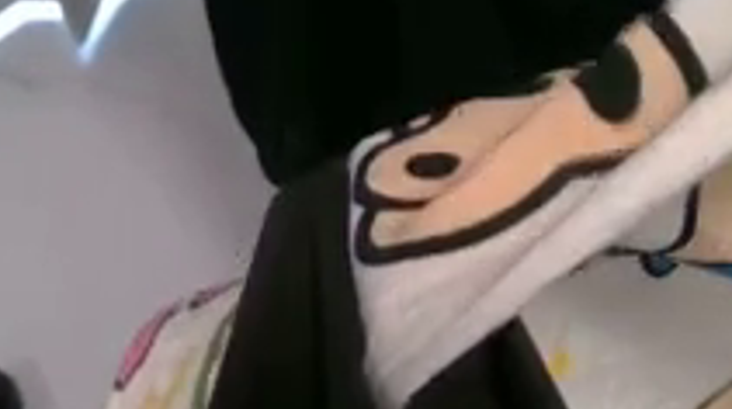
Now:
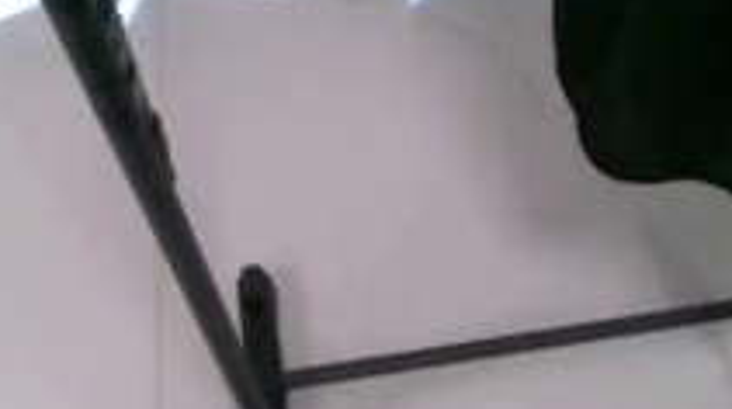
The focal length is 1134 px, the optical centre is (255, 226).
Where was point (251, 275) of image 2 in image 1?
out of view
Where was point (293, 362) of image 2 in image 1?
out of view
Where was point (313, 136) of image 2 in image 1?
[21, 218]
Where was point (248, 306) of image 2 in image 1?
out of view
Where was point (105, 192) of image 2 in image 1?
out of view
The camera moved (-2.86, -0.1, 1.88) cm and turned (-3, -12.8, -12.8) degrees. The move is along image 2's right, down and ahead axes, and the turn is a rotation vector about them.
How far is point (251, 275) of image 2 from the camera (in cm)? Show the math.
Same point in image 1: out of view, so can't triangulate
Depth by eye ≈ 117.7 cm
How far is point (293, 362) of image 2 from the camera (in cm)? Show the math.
Same point in image 1: out of view, so can't triangulate
Depth by eye ≈ 115.6 cm
